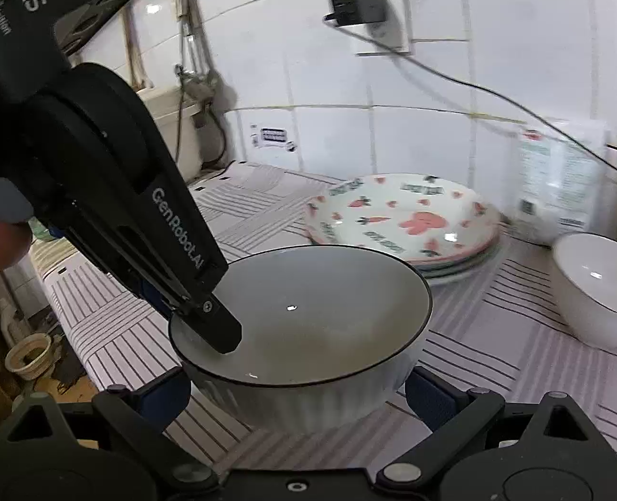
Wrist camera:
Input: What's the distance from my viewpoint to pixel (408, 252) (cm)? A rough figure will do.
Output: 32 centimetres.
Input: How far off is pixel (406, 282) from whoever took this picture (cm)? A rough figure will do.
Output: 16 centimetres from the camera.
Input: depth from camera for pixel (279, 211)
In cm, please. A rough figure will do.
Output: Close to 50 centimetres.
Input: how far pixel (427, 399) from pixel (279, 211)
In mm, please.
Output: My estimate is 413 millimetres.
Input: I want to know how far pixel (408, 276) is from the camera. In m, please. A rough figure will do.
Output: Close to 0.16 metres.
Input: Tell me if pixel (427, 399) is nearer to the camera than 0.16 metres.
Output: yes
